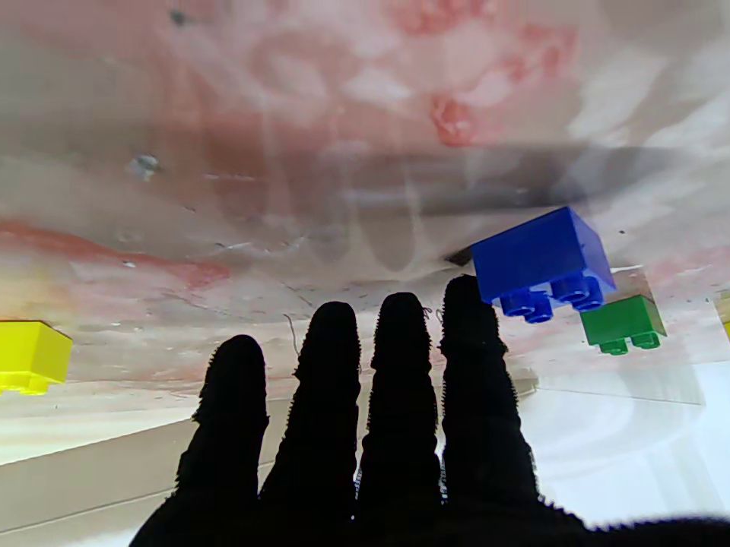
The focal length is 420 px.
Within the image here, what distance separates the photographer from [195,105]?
74 mm

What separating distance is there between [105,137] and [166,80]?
0.020 metres

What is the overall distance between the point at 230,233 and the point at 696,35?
0.355ft

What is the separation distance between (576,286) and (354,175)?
0.066 meters

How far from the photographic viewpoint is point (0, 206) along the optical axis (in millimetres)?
98

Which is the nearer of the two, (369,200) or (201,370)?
(369,200)

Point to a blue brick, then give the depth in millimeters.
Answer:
[541,263], 111 millimeters

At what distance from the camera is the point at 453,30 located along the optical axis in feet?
0.204

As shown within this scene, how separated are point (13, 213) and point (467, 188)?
4.18 inches

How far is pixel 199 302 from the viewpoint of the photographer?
162mm

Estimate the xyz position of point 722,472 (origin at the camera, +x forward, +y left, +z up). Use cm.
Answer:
(47.4, -43.9, -24.5)

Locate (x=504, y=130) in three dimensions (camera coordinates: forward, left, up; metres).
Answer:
(0.083, -0.029, 0.029)

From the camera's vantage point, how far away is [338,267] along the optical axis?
140mm

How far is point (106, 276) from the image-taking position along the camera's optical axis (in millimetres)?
135

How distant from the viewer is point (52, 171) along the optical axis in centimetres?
8.7

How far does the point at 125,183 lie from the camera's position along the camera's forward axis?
0.092m

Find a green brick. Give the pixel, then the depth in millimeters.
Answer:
(623, 323), 208 millimeters

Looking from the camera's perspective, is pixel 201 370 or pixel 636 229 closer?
pixel 636 229

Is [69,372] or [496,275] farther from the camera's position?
[69,372]
